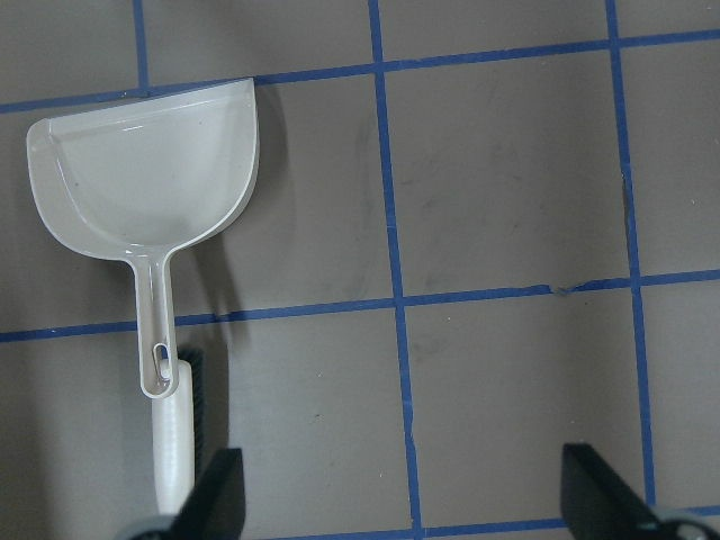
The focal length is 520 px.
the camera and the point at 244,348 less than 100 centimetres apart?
Yes.
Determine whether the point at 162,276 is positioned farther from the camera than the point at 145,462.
No.
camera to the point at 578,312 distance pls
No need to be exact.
Around 53 centimetres.
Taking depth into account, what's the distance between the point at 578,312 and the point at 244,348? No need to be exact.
Around 34 centimetres.
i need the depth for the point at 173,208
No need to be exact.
Around 54 centimetres.
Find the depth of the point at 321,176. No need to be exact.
Around 53 centimetres.
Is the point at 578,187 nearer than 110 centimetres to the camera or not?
Yes.
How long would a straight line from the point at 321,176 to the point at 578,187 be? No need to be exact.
Around 26 centimetres.
